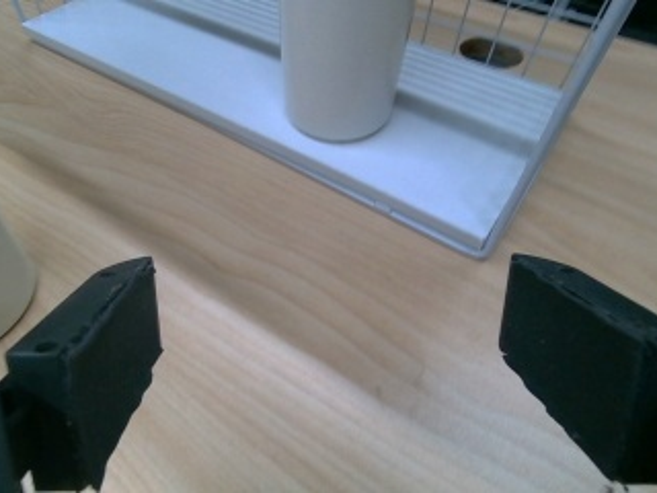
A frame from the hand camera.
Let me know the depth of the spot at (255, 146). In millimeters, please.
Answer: Maybe 276 mm.
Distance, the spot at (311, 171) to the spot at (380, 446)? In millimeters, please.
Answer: approx 153 mm
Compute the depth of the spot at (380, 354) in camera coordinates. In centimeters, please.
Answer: Around 20.0 cm.
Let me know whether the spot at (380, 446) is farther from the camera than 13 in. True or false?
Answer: False
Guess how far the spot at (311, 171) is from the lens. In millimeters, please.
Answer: Its depth is about 263 mm.
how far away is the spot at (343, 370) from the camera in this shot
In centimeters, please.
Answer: Estimated at 19.5 cm.
